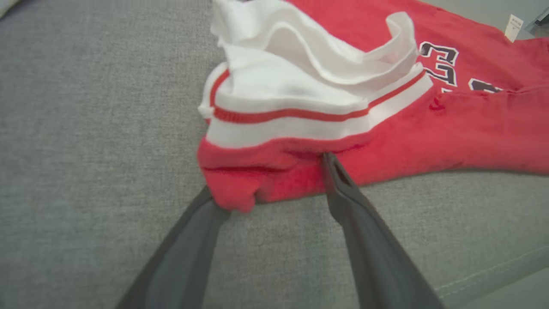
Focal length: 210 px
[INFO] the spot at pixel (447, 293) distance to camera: 11 cm
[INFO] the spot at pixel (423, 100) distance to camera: 14 cm
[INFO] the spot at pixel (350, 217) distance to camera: 7 cm
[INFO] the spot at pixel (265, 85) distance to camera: 8 cm
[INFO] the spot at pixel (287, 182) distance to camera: 10 cm
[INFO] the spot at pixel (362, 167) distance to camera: 11 cm
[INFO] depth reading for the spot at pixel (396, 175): 12 cm
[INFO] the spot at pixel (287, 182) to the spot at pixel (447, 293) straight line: 11 cm
